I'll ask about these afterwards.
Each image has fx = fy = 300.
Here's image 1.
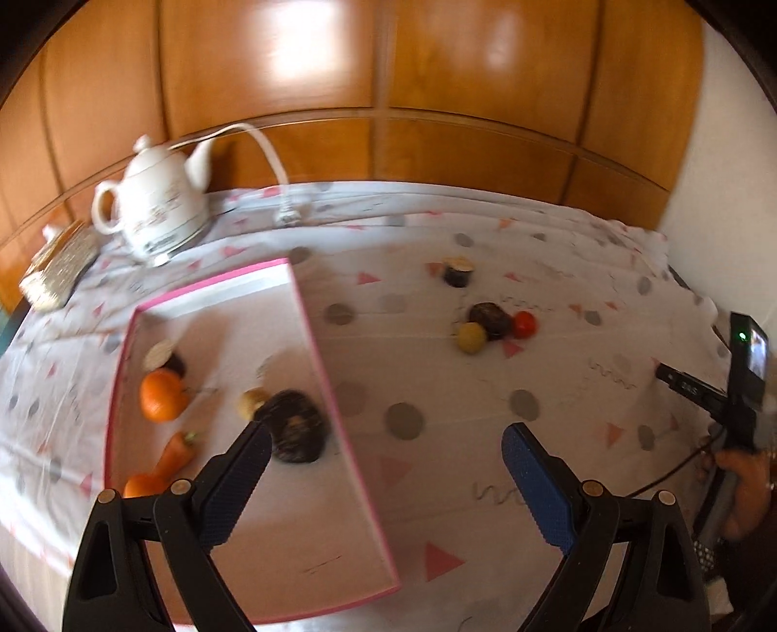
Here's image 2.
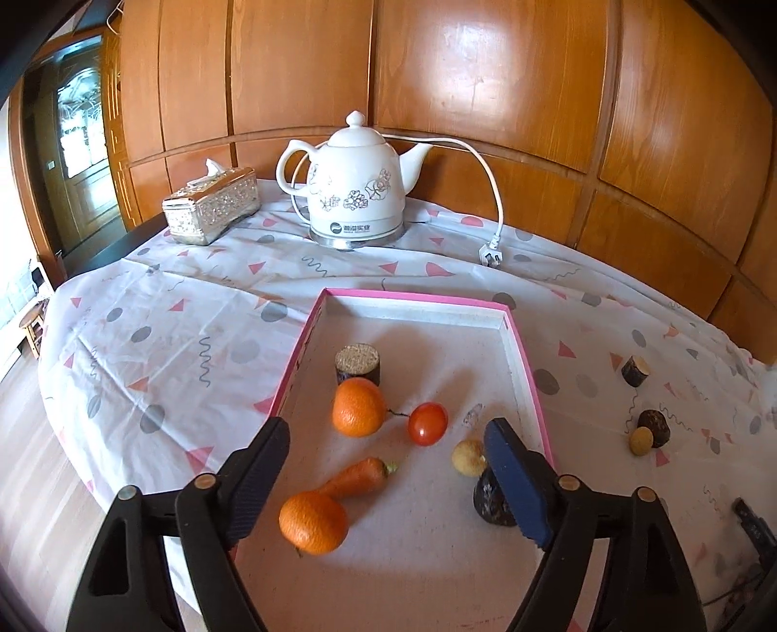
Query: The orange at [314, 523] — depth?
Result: About 13.0 centimeters
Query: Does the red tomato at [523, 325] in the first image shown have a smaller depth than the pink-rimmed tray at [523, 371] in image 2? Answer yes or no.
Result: No
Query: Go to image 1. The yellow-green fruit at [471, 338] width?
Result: About 2.8 centimeters
